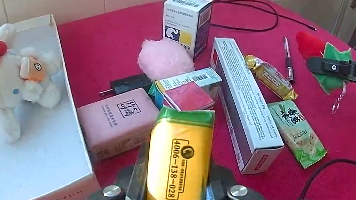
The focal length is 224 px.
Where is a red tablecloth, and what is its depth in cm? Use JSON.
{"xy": [340, 188], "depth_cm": 17.5}
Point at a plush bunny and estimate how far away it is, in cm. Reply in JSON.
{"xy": [13, 76], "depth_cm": 17.8}
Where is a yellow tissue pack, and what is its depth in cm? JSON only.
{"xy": [177, 182], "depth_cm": 8.4}
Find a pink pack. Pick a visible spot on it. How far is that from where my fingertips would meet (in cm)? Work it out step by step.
Where the fingertips would meet: at (174, 147), depth: about 13.1 cm
Pink pack: at (119, 124), depth: about 19.1 cm
Forward = object depth - fingertip depth = 19.1 - 13.1 = 6.0 cm
Right of the fingertips: about -4.8 cm
Down from the fingertips: about -0.5 cm
Straight-line distance = sqrt(forward^2 + right^2 + down^2) = sqrt(6.0^2 + (-4.8)^2 + (-0.5)^2) = 7.7 cm
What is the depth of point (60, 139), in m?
0.198
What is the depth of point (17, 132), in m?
0.185
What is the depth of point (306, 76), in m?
0.318
